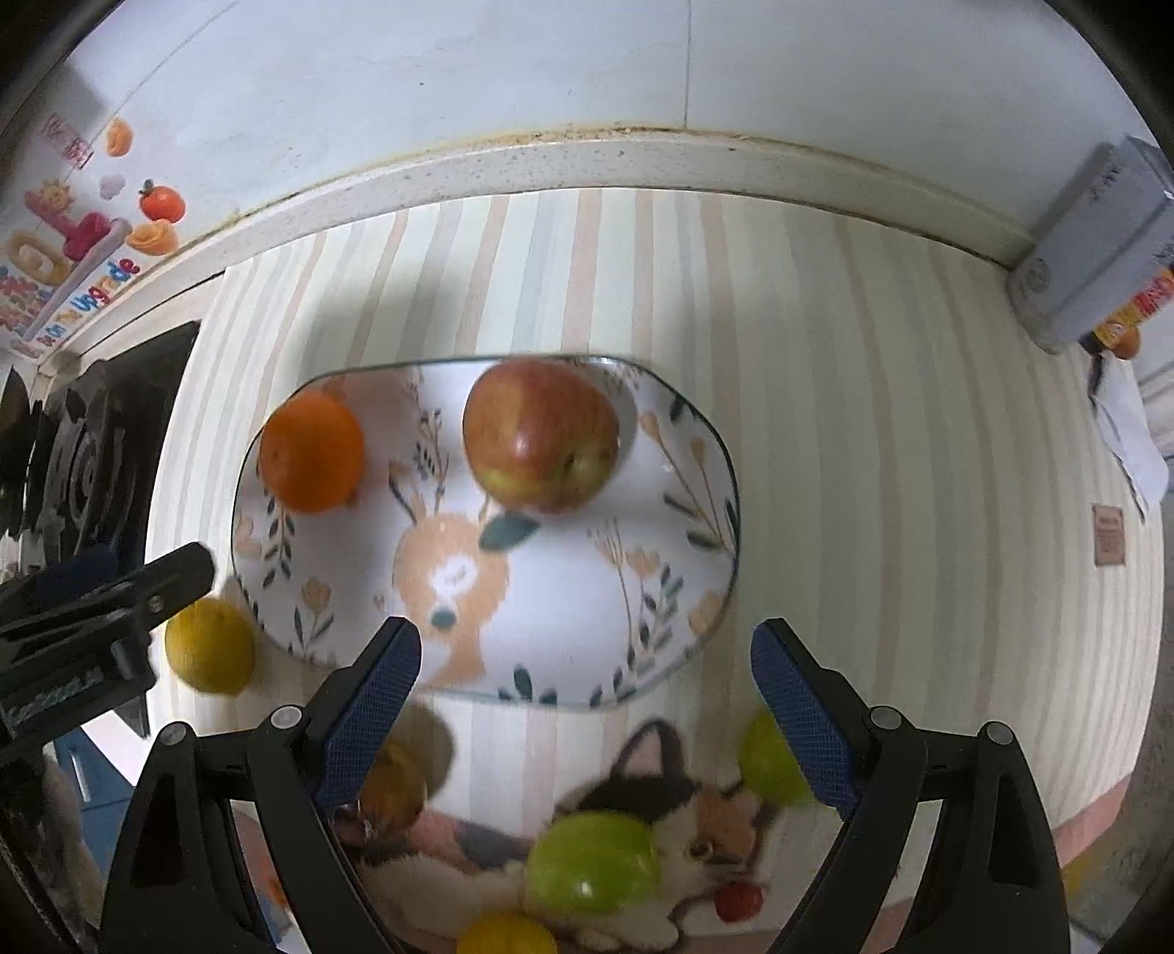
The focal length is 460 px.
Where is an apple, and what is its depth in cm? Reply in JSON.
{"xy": [540, 428], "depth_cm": 16.2}
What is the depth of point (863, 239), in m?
0.239
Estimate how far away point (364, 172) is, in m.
0.247
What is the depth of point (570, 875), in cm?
14.8
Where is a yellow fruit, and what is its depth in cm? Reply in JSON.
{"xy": [210, 637], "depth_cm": 18.7}
